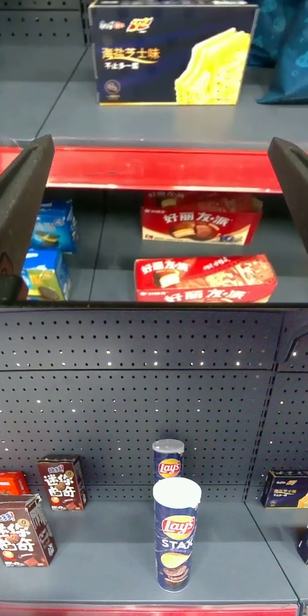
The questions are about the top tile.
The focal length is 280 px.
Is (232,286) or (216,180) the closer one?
(216,180)

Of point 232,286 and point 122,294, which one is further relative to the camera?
point 122,294

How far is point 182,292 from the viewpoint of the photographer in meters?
0.469

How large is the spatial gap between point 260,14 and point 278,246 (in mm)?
515

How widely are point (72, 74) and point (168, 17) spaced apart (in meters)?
0.185

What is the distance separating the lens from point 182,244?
2.156 feet

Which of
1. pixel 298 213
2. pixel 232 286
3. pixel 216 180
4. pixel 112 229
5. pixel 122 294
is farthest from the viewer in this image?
pixel 112 229

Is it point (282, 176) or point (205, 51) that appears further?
point (205, 51)

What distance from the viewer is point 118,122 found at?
0.976 ft

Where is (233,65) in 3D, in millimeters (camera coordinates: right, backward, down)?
(87, -310, -98)

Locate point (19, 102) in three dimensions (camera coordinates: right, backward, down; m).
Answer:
(-0.164, -0.331, -0.063)

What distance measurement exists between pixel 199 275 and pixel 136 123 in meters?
0.320

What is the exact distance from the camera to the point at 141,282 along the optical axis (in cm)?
46.8

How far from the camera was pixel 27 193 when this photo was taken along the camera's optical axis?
0.312ft

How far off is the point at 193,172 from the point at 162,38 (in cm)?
13.8

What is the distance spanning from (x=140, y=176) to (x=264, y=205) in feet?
1.959

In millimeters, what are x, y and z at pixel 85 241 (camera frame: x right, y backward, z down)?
(-163, -652, 206)

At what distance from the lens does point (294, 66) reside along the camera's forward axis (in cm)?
32.0

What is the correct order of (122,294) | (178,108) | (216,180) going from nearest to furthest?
(216,180), (178,108), (122,294)

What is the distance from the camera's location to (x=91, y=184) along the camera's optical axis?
0.272m

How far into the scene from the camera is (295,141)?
0.273 m

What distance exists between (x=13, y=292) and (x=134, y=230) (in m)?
0.645

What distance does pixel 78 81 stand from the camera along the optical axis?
0.379 meters
